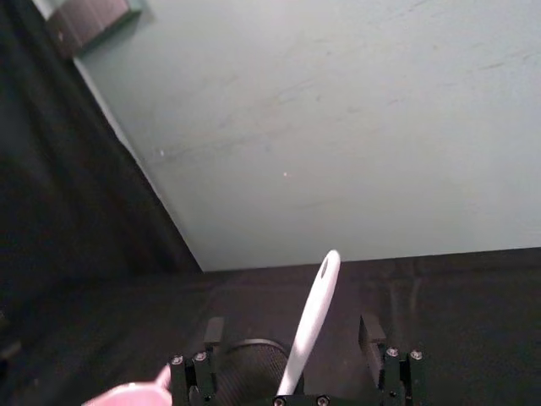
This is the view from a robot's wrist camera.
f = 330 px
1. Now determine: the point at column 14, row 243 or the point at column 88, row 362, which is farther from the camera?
point at column 14, row 243
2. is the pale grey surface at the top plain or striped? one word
plain
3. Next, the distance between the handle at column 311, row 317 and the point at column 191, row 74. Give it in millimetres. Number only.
699
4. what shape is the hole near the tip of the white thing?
a long, narrow oval
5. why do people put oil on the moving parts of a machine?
oil cuts down friction so the parts move smoothly and wear out more slowly.
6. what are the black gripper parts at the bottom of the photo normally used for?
they're used to grab and hold objects.
